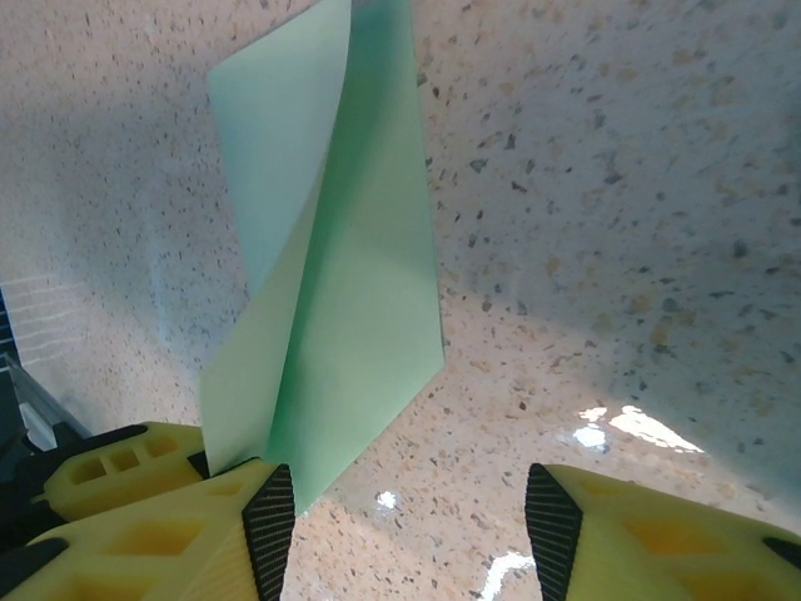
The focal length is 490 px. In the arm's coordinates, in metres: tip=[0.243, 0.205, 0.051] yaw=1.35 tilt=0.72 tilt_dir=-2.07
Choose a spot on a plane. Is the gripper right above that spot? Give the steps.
Plane: pixel (351, 287)
Spot straight below the gripper: (521, 402)
Offset right in the image ≈ -0.061 m
Offset up in the image ≈ 0.021 m
Image right, in the arm's axes = (cos(yaw), sin(yaw)) = (cos(1.35), sin(1.35)) = (0.219, 0.976)
Image up, in the arm's axes = (-sin(yaw), cos(yaw)) = (-0.976, 0.219)
Move = offset right × image right + offset up × image up = -0.061 × (0.219, 0.976) + 0.021 × (-0.976, 0.219) = (-0.034, -0.055) m
Goal = tip + move = (0.243, 0.205) + (-0.034, -0.055) = (0.209, 0.150) m
Length of the move = √((-0.034)² + (-0.055)²) = 0.065 m
Lined up (within 0.02 m)? 0.065 ≥ 0.02, so no
